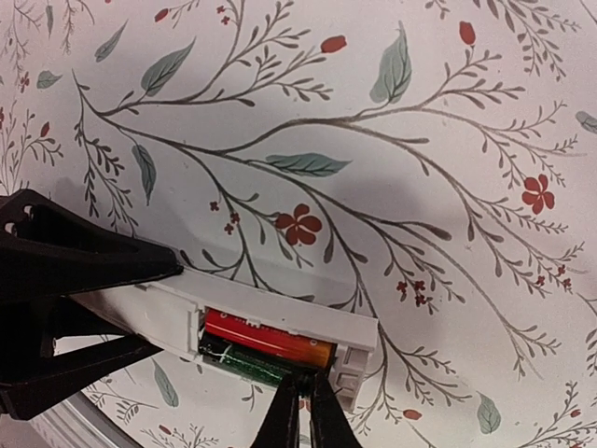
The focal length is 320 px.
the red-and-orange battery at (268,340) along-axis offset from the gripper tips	0.009 m
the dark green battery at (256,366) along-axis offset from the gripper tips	0.007 m
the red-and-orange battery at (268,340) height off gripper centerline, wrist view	up: 0.012 m
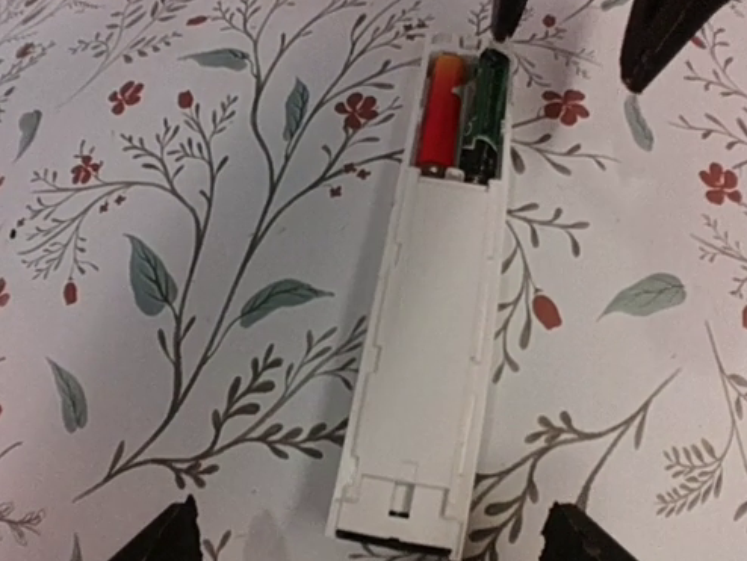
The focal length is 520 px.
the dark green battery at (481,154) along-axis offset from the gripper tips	0.072 m
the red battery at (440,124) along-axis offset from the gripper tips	0.081 m
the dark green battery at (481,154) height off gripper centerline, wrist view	up: 0.058 m
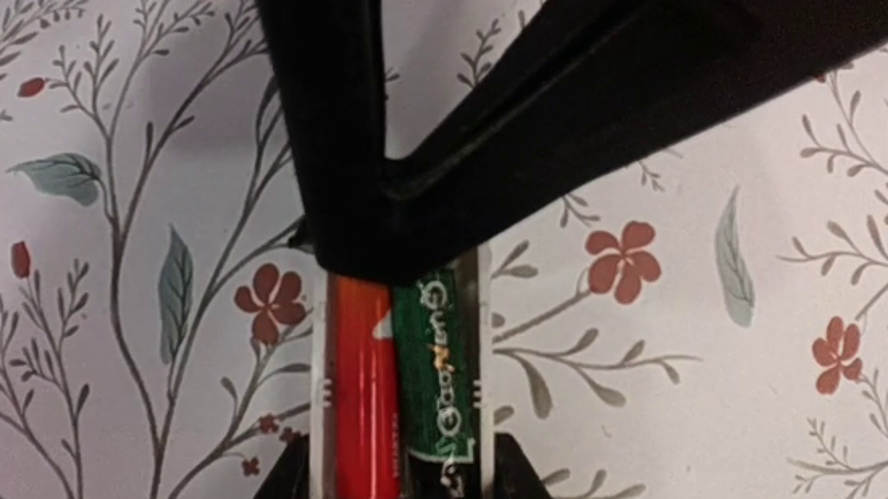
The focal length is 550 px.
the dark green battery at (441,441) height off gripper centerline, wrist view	up: 0.018 m
